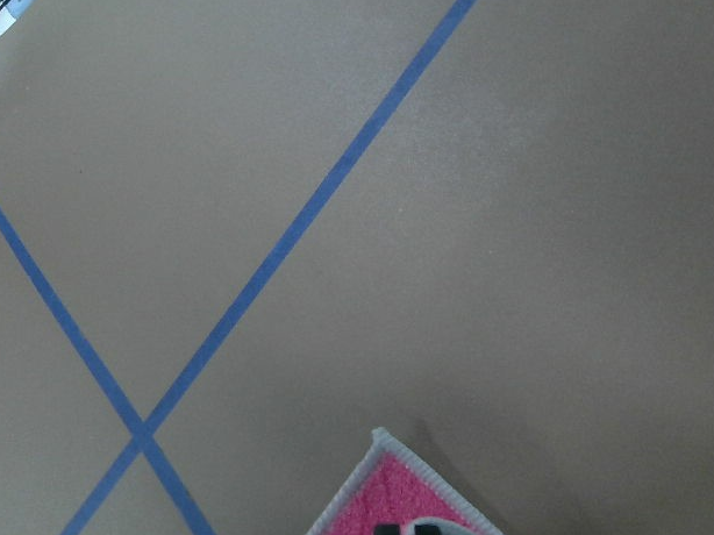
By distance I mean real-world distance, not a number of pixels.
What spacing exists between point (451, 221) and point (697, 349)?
10.8 cm

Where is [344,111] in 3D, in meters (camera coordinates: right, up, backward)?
(-0.007, 0.085, -0.291)

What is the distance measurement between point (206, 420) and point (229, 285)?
7.1 centimetres

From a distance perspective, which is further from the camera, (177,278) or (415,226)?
(177,278)

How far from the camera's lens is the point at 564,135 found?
0.233m

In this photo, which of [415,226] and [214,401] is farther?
[214,401]

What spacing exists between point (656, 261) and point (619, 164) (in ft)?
0.142

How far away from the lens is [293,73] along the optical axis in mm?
315

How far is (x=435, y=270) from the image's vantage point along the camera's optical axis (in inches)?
9.57

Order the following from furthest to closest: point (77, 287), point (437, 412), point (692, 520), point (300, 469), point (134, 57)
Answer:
point (134, 57) → point (77, 287) → point (300, 469) → point (437, 412) → point (692, 520)

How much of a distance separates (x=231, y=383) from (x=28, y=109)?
32.4 cm

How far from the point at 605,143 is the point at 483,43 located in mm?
82

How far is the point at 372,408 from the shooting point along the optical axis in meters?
0.238

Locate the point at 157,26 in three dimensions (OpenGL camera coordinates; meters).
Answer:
(-0.145, 0.175, -0.389)

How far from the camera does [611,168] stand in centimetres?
22.0

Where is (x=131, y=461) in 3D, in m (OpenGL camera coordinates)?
(-0.122, -0.105, -0.291)

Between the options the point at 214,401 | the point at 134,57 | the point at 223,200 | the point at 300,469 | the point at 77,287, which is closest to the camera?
the point at 300,469

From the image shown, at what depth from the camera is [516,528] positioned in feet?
0.658

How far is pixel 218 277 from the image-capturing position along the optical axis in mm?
300

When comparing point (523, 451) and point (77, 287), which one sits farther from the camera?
point (77, 287)

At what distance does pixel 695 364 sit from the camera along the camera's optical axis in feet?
0.621

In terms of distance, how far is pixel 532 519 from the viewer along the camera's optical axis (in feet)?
0.653

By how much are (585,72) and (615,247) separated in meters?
0.082
